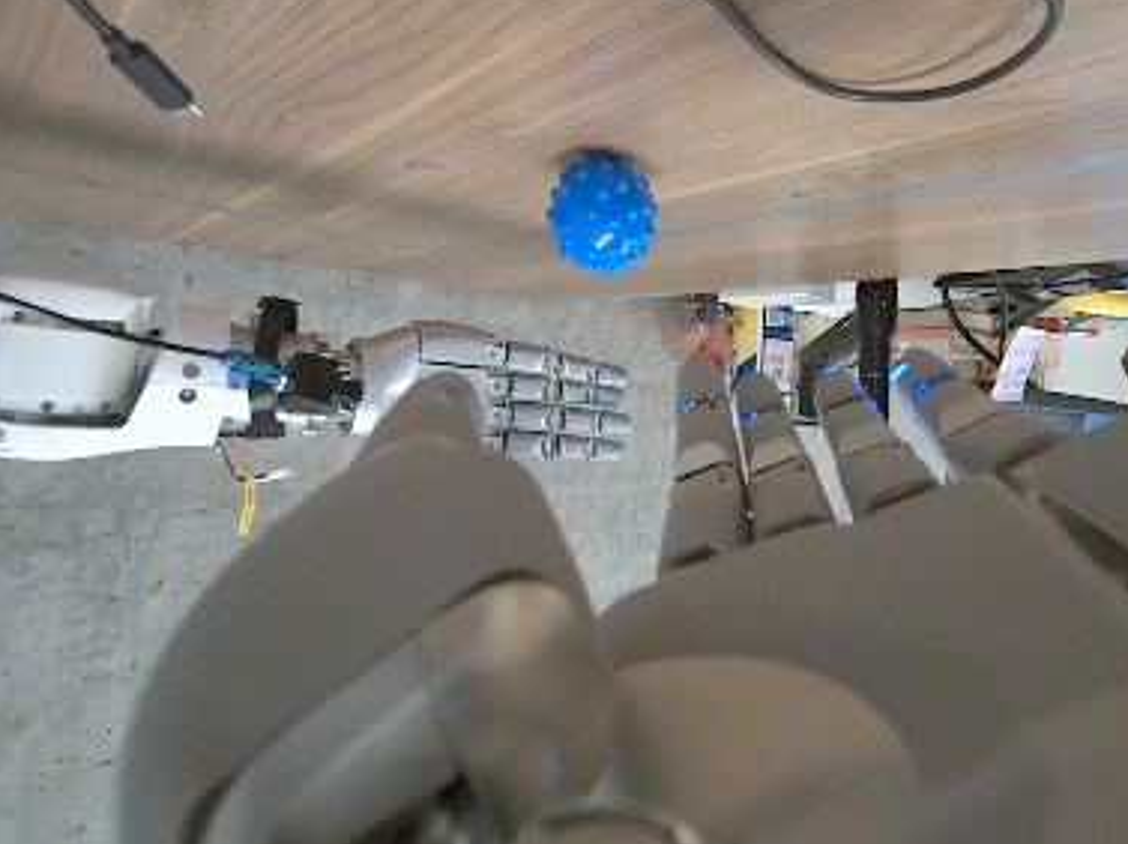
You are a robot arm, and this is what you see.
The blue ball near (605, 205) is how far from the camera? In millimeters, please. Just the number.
350
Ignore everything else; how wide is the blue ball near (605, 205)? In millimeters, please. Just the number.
57
